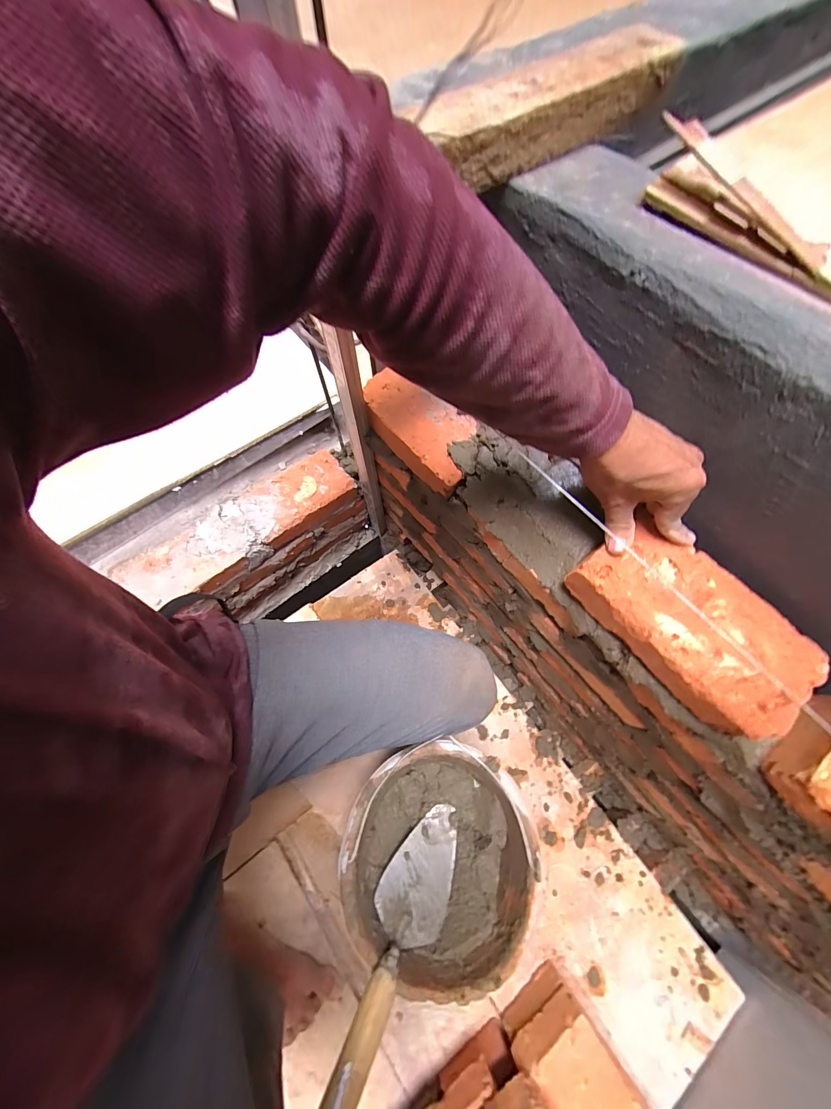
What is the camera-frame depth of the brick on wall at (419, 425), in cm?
48.7
